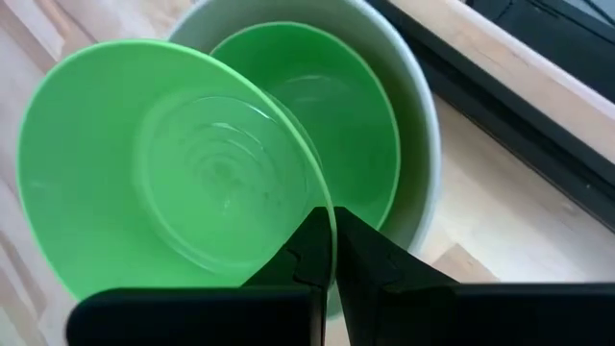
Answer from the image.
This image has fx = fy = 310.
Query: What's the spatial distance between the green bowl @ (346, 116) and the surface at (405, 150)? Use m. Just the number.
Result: 0.041
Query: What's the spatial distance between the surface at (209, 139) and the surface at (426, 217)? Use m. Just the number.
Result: 0.091
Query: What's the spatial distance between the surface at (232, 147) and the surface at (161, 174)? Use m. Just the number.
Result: 0.037
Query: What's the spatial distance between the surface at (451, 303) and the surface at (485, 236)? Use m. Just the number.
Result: 0.154
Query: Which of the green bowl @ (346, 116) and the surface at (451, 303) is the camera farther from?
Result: green bowl @ (346, 116)
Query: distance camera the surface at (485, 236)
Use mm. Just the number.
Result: 168
